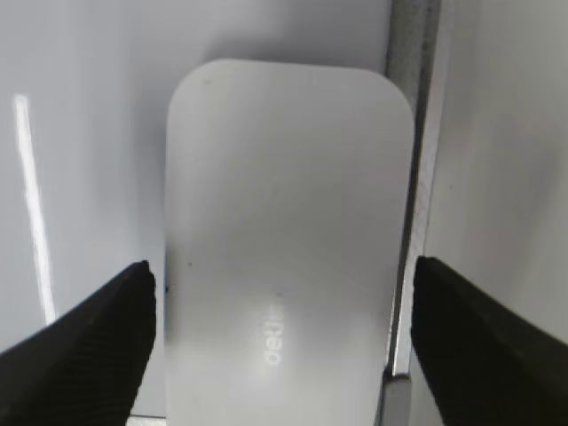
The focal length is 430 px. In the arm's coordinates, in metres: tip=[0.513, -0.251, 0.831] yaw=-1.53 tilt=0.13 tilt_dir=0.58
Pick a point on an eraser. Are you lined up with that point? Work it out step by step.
Eraser: at (284, 204)
Going straight down, the gripper lands at: (281, 288)
Error right in the image ≈ 0.001 m
Error up in the image ≈ 0.024 m
Image right, in the arm's axes = (cos(yaw), sin(yaw)) = (cos(-1.53), sin(-1.53)) = (0.041, -0.999)
Image up, in the arm's axes = (-sin(yaw), cos(yaw)) = (0.999, 0.041)
Move = error right × image right + error up × image up = 0.001 × (0.041, -0.999) + 0.024 × (0.999, 0.041) = (0.024, 0.000) m
Goal = tip + move = (0.513, -0.251) + (0.024, 0.000) = (0.537, -0.251) m
Distance to move = √(0.024² + 0.000²) = 0.024 m
Lined up (within 0.02 m)? 0.024 ≥ 0.02, so no
